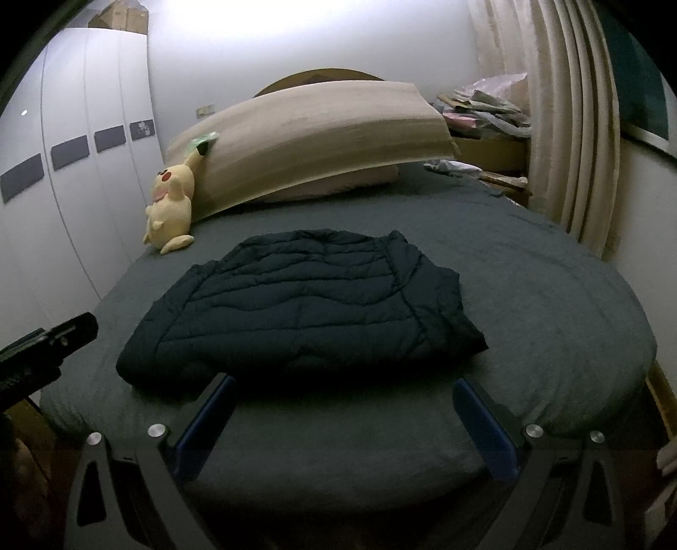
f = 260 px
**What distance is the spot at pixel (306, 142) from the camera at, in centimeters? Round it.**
about 73 cm

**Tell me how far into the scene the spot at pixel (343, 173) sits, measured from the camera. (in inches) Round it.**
about 33 in

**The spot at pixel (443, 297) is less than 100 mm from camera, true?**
no

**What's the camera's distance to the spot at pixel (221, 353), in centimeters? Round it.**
about 27 cm

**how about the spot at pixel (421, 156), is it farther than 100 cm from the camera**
no

